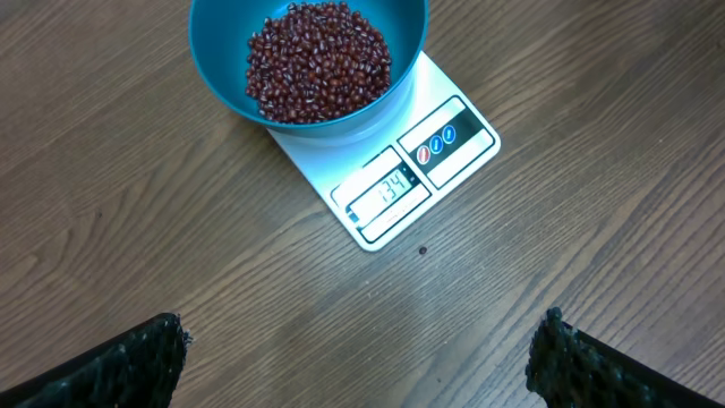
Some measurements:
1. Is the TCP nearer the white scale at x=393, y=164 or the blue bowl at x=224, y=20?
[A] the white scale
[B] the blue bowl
A
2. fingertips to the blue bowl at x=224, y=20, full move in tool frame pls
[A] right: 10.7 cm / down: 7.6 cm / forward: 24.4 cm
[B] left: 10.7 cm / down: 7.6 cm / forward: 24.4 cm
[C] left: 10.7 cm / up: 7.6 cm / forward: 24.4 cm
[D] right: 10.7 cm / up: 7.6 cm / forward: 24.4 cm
C
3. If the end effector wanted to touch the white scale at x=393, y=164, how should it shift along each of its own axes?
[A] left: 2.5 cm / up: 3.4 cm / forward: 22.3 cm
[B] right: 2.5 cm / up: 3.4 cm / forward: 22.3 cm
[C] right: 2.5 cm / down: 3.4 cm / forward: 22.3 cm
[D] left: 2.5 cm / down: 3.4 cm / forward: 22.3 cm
C
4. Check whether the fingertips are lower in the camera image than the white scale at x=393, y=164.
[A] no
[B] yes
B
